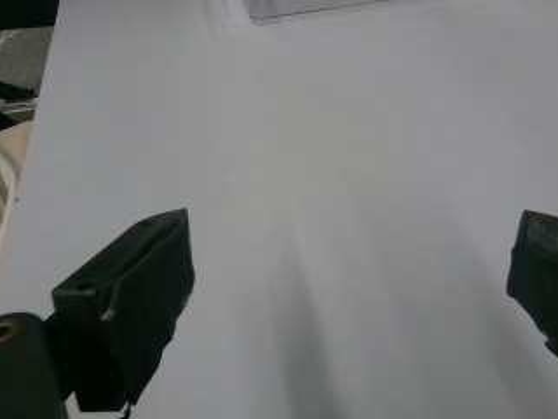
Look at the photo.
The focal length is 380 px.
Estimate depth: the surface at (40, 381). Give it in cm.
5.4 cm
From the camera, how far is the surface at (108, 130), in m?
0.277 m
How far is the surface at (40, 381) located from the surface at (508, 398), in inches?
6.9 in
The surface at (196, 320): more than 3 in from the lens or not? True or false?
true
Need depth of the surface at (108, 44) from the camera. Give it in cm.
34.5 cm
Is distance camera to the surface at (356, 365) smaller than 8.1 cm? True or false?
false
